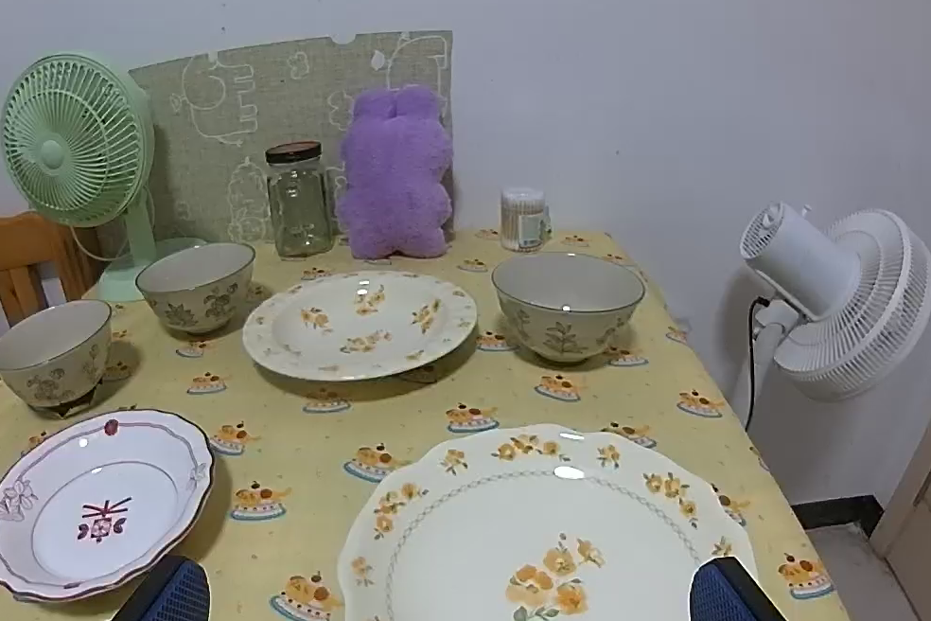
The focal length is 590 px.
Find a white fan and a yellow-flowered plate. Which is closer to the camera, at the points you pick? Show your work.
White fan: at (849, 316), depth ≈ 61.1 cm
Yellow-flowered plate: at (355, 325), depth ≈ 54.9 cm
Compare the depths: 54.9 < 61.1
Answer: yellow-flowered plate
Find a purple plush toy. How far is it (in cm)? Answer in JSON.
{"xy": [396, 150], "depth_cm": 64.8}
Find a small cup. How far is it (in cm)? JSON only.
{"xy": [181, 304], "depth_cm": 49.6}
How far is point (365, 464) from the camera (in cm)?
39.4
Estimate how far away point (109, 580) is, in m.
0.264
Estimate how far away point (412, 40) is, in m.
0.650
